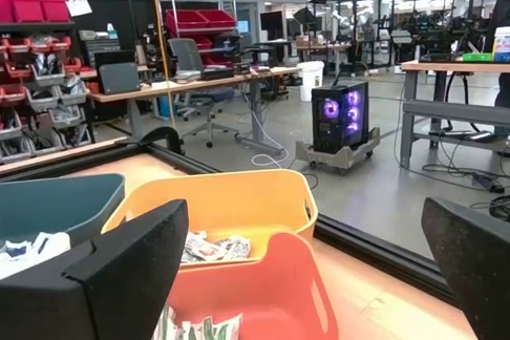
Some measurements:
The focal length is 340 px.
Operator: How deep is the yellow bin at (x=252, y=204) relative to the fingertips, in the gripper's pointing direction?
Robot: 0.296 meters.
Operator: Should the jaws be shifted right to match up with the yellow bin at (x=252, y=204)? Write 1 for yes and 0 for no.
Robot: 0
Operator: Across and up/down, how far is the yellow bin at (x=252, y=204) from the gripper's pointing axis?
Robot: 0.034 meters to the left and 0.163 meters down.
